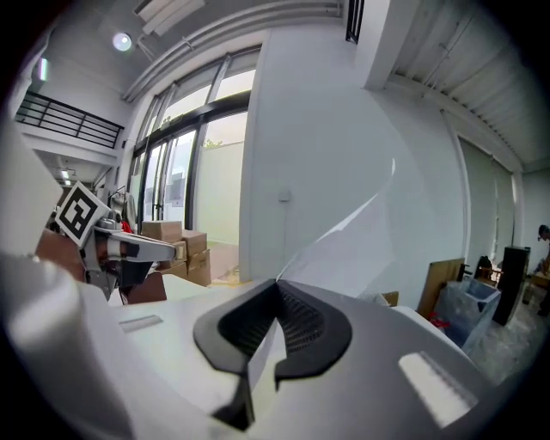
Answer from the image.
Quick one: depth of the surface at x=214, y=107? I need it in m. Approximately 1.433 m
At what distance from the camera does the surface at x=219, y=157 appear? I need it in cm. Approximately 152.3 cm
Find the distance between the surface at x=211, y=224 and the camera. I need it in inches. Approximately 60.7 in
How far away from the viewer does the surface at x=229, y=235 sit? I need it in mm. Approximately 1481 mm
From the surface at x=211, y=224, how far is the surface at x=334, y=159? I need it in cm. Approximately 152.3 cm
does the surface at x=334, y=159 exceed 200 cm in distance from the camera No
